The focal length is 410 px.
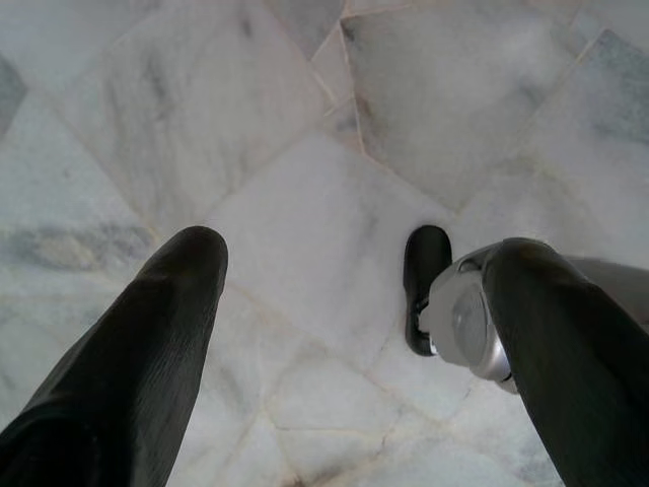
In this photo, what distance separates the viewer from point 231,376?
0.663m

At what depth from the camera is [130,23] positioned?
25.67 inches

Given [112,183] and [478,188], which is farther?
[112,183]

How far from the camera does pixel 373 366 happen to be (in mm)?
637

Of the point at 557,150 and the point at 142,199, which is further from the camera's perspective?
the point at 142,199

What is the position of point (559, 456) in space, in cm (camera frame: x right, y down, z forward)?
(4.1, 3.8, 7.2)

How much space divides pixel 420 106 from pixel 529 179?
0.193 m

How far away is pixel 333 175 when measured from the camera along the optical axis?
0.629 metres

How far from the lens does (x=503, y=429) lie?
2.041 feet

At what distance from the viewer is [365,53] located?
2.016 feet

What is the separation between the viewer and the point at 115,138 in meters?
0.665

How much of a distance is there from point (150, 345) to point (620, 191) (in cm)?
70.0

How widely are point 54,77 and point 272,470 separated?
2.408 ft

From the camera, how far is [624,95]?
1.916 ft

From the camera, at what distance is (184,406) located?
0.074 metres

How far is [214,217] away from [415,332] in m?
0.355

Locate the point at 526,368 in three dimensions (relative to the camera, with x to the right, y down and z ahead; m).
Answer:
(0.040, 0.025, 0.081)

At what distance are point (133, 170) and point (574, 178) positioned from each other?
67.8 centimetres

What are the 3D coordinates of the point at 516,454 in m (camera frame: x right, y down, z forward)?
(0.290, 0.325, 0.623)

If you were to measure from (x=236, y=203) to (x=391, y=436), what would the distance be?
0.439m

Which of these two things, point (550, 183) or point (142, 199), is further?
point (142, 199)
